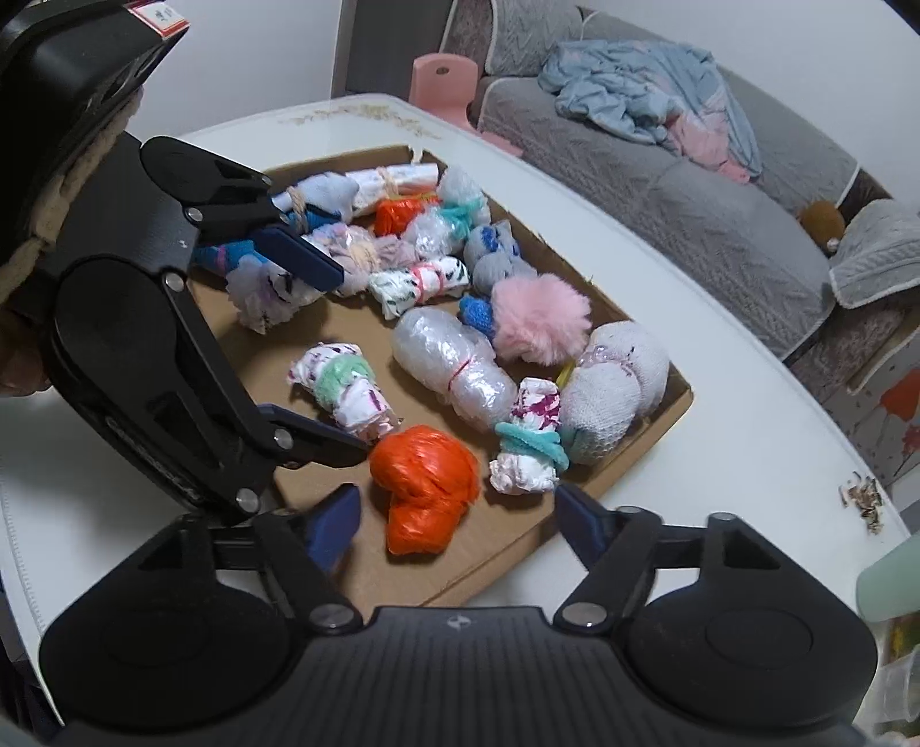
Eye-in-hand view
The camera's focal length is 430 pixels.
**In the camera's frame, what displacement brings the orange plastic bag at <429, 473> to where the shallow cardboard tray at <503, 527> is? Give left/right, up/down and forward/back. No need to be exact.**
right by 3 centimeters, down by 3 centimeters, forward by 3 centimeters

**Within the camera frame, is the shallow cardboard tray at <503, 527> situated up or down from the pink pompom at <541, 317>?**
down

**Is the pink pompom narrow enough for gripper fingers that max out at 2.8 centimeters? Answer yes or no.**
no

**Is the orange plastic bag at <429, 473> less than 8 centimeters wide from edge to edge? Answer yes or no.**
yes

